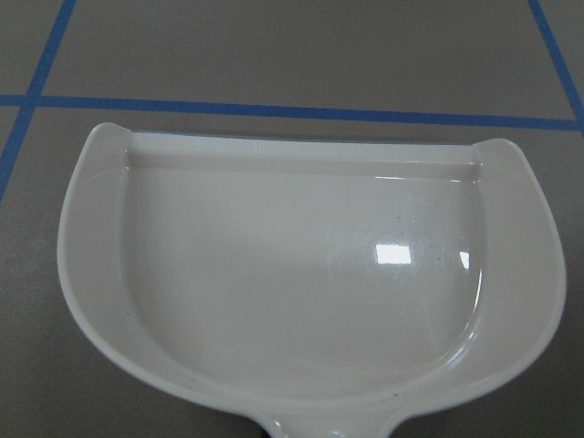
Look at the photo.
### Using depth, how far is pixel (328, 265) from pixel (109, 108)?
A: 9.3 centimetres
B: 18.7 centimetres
B

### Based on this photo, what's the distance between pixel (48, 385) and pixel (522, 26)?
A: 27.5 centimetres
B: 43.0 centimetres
B

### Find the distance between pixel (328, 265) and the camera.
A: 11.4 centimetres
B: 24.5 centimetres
B

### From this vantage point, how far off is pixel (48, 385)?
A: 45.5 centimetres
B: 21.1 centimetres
B

